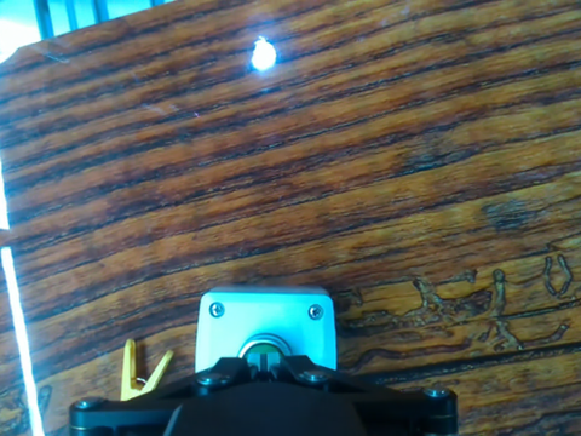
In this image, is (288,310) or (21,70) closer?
(288,310)

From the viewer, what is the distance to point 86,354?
1.192 ft

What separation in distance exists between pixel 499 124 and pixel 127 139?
0.25 metres

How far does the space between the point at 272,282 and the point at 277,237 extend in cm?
3.0

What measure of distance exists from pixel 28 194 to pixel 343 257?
21.8 centimetres

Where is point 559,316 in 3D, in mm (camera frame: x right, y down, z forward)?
(173, 63, 360)

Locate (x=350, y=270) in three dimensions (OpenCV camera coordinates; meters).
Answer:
(0.040, 0.035, 0.364)

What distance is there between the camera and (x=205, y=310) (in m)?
0.29

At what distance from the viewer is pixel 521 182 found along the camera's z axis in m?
0.36

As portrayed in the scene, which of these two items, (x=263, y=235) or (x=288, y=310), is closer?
(x=288, y=310)

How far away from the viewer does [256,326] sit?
0.938 ft

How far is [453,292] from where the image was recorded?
0.36 meters

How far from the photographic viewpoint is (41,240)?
36.8 centimetres

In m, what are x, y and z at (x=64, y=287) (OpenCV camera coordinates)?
(-0.152, 0.047, 0.366)

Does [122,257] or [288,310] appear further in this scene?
[122,257]

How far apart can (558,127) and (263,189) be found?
0.652 feet

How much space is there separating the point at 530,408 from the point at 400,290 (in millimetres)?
110

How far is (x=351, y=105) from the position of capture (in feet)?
1.21

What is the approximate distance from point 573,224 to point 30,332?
0.36 metres

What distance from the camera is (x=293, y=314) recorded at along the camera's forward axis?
11.27 inches

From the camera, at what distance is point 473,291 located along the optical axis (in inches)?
14.25
